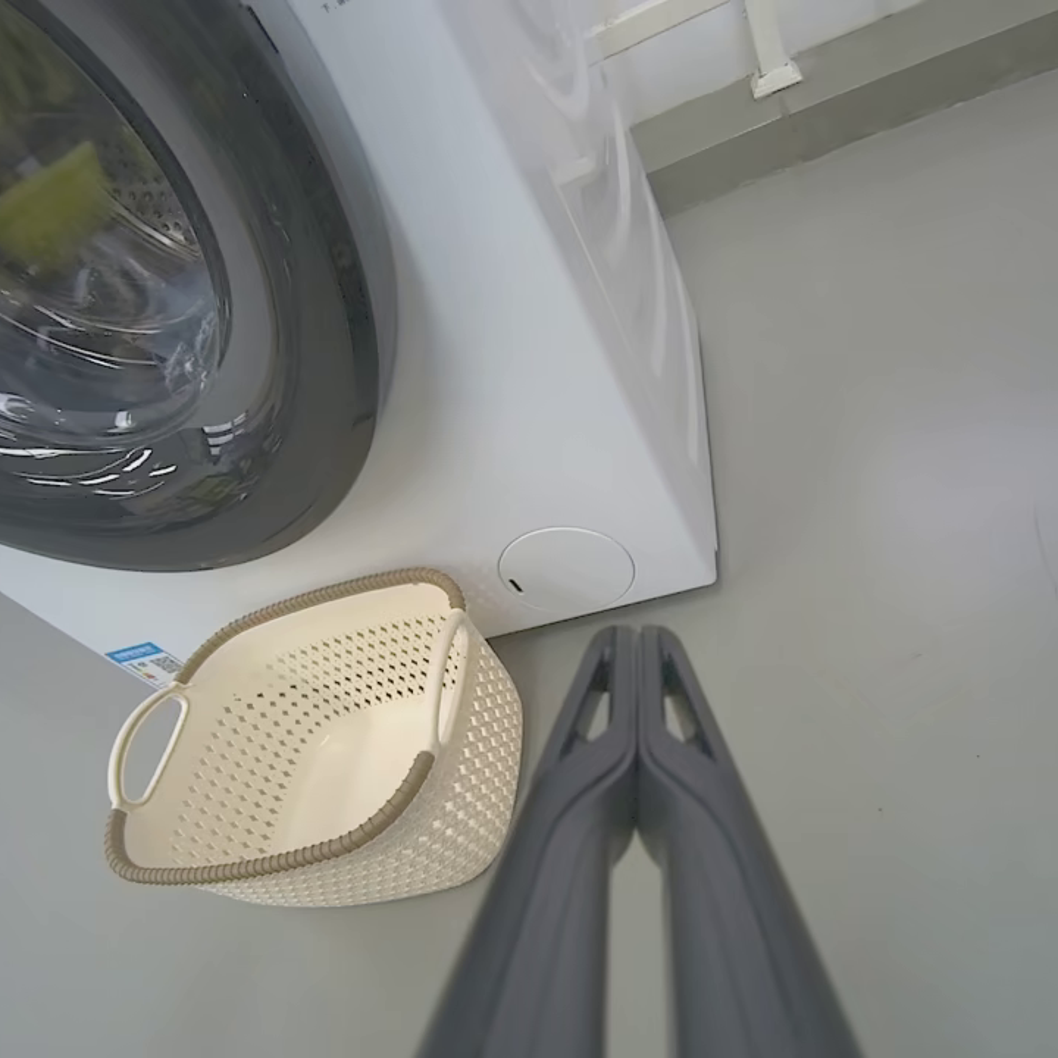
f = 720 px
the basket at (328,795) width across: 30.5 cm
